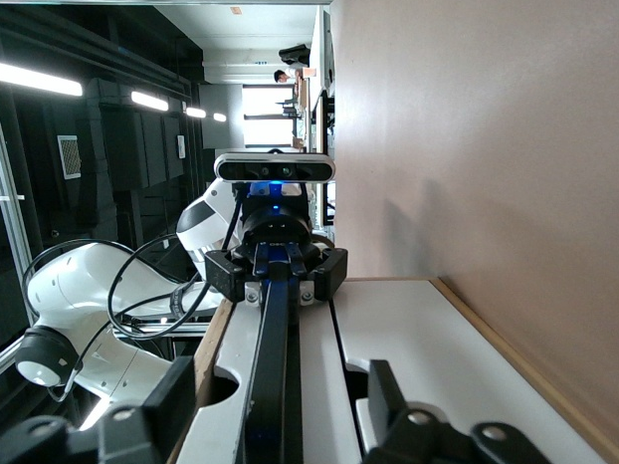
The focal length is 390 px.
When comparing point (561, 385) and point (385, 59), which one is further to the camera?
point (385, 59)

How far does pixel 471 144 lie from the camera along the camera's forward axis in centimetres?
31.0

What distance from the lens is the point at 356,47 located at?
85.5 cm

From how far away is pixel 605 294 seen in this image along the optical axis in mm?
176

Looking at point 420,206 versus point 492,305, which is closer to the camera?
point 492,305

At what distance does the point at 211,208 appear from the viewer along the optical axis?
479 millimetres

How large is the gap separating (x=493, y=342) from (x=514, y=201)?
96 millimetres

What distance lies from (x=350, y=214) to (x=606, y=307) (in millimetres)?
839

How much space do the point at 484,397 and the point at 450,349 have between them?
0.048 meters

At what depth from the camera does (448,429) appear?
0.111 metres

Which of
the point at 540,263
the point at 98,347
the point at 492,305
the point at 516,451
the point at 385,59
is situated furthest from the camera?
the point at 98,347

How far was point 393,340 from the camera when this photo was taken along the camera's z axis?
0.259 meters

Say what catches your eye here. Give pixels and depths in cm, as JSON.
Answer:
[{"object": "bar", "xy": [272, 351], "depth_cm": 18.2}]

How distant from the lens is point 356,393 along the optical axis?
0.729 ft

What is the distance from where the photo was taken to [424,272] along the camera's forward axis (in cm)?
42.9

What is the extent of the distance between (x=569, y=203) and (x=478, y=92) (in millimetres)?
135

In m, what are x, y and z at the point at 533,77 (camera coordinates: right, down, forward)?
(0.133, -0.092, 0.226)

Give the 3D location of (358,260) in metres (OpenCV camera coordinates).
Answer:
(0.113, 0.065, 0.886)
